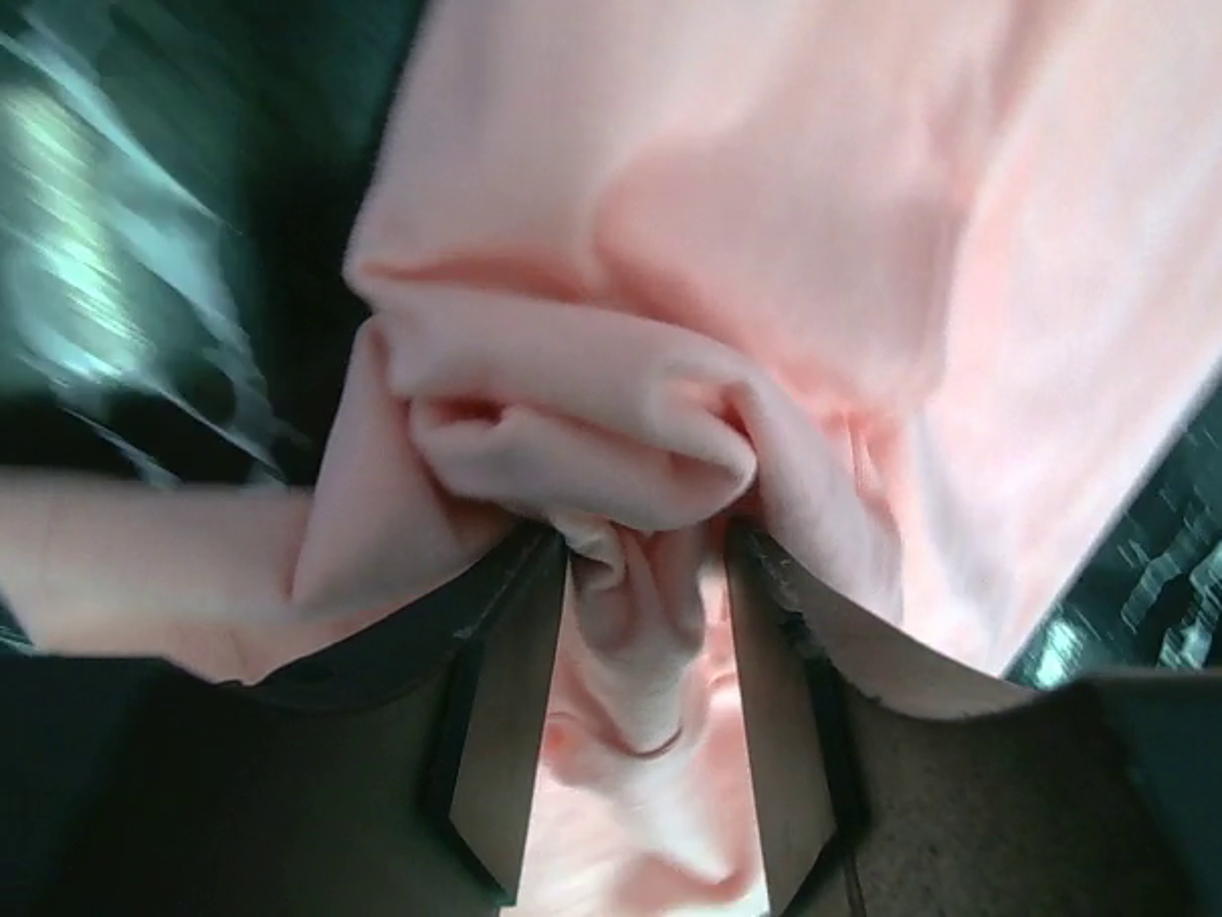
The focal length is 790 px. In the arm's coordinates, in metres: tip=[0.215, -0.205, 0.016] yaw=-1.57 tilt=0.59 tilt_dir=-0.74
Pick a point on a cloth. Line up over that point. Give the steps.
Cloth: pixel (810, 190)
Going straight down, the gripper lands at: (639, 541)
Gap right in the picture ~ 0.038 m
Gap up in the picture ~ 0.061 m
Picture right, in the arm's axes = (cos(yaw), sin(yaw)) = (cos(-1.57), sin(-1.57)) = (0.001, -1.000)
Picture up, in the arm's axes = (-sin(yaw), cos(yaw)) = (1.000, 0.001)
Move = gap right * picture right + gap up * picture up = 0.038 * (0.001, -1.000) + 0.061 * (1.000, 0.001) = (0.061, -0.038) m
Goal = tip + move = (0.215, -0.205) + (0.061, -0.038) = (0.276, -0.243) m
Distance to move = sqrt(0.061**2 + (-0.038)**2) = 0.072 m
Lined up before moving (within 0.02 m)? 0.072 >= 0.02, so no
